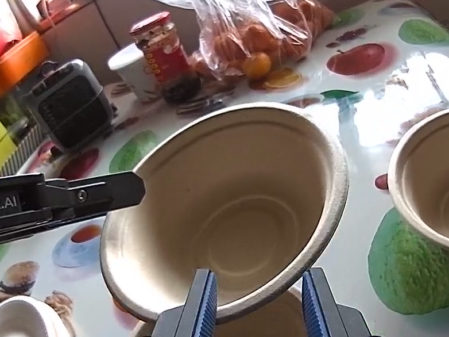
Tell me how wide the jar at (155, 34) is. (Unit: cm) 6
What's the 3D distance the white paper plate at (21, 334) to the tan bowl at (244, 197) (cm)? 26
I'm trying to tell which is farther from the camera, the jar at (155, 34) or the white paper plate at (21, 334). jar
